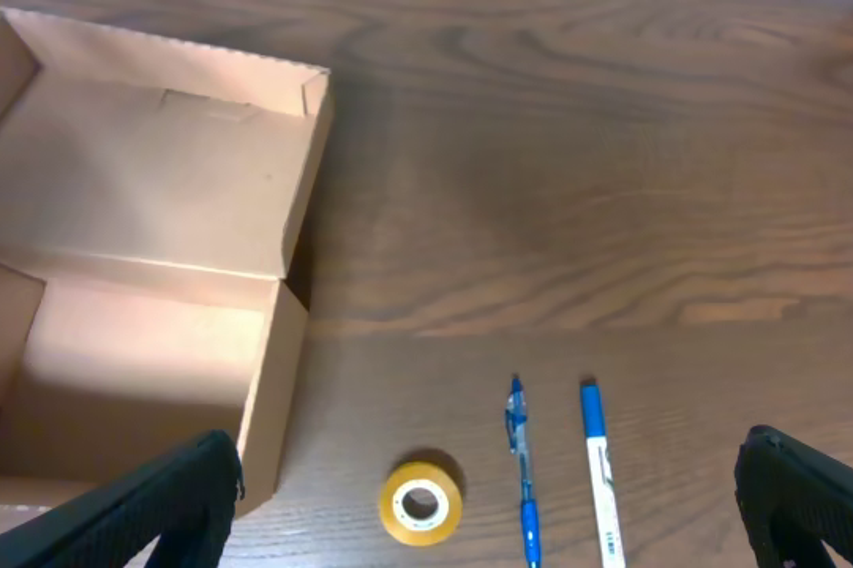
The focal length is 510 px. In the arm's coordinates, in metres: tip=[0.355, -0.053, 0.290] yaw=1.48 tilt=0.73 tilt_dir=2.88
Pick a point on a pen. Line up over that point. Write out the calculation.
Pen: pixel (517, 401)
Spot straight below the gripper: (423, 441)
Gap right in the image: about 0.070 m
Gap up in the image: about 0.030 m
Image right, in the arm's axes = (cos(yaw), sin(yaw)) = (cos(1.48), sin(1.48)) = (0.091, 0.996)
Image up, in the arm's axes = (-sin(yaw), cos(yaw)) = (-0.996, 0.091)
Move = gap right * image right + gap up * image up = 0.070 * (0.091, 0.996) + 0.030 * (-0.996, 0.091) = (-0.024, 0.072) m
Goal = tip + move = (0.355, -0.053) + (-0.024, 0.072) = (0.331, 0.019) m
Length of the move = sqrt((-0.024)^2 + 0.072^2) = 0.076 m
Lined up to begin with (within 0.02 m)? 0.076 >= 0.02, so no
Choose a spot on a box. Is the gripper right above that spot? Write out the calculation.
Box: pixel (157, 133)
Spot straight below the gripper: (423, 441)
Gap right in the image: about -0.184 m
Gap up in the image: about 0.190 m
Image right, in the arm's axes = (cos(yaw), sin(yaw)) = (cos(1.48), sin(1.48)) = (0.091, 0.996)
Image up, in the arm's axes = (-sin(yaw), cos(yaw)) = (-0.996, 0.091)
Move = gap right * image right + gap up * image up = -0.184 * (0.091, 0.996) + 0.190 * (-0.996, 0.091) = (-0.206, -0.166) m
Goal = tip + move = (0.355, -0.053) + (-0.206, -0.166) = (0.149, -0.219) m
Length of the move = sqrt((-0.206)^2 + (-0.166)^2) = 0.265 m
Lined up (within 0.02 m)? 0.265 >= 0.02, so no
